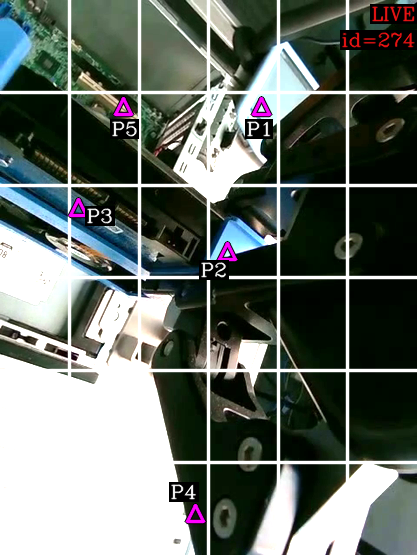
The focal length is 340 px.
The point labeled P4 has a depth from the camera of 73 mm.
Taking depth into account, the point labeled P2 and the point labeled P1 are 538 mm apart.
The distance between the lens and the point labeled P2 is 130 mm.
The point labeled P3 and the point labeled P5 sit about 382 mm from each other.
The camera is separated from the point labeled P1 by 580 mm.
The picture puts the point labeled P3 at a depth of 123 mm.
